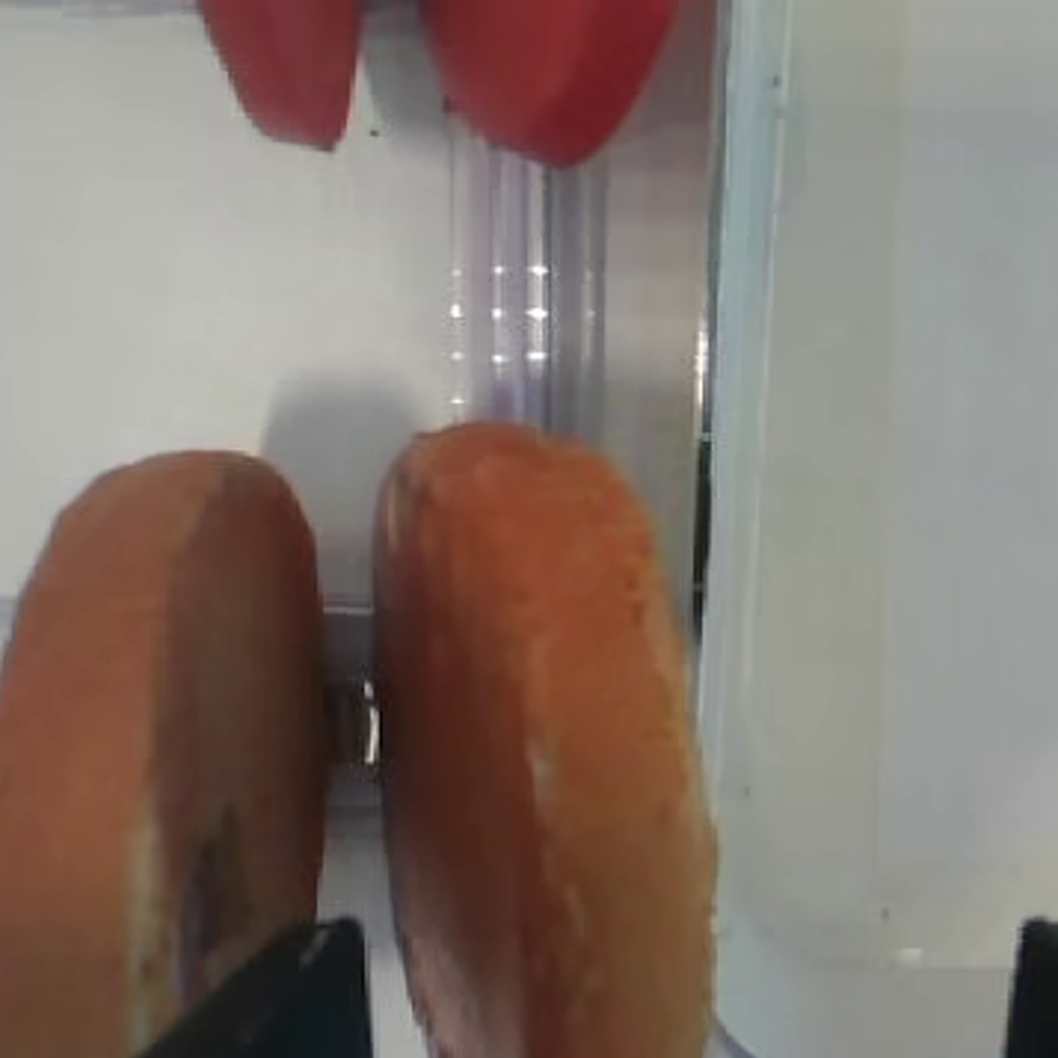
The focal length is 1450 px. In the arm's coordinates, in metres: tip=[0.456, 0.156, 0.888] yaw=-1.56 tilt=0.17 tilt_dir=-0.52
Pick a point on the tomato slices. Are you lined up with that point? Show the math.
Tomato slices: pixel (546, 60)
Spot straight below the gripper: (679, 918)
Error right in the image ~ -0.009 m
Error up in the image ~ 0.079 m
Image right, in the arm's axes = (cos(yaw), sin(yaw)) = (cos(-1.56), sin(-1.56)) = (0.011, -1.000)
Image up, in the arm's axes = (-sin(yaw), cos(yaw)) = (1.000, 0.011)
Move = error right * image right + error up * image up = -0.009 * (0.011, -1.000) + 0.079 * (1.000, 0.011) = (0.079, 0.010) m
Target = tip + move = (0.456, 0.156) + (0.079, 0.010) = (0.535, 0.166) m
Length of the move = sqrt(0.079**2 + 0.010**2) = 0.080 m
Lined up (within 0.02 m)? 0.080 >= 0.02, so no
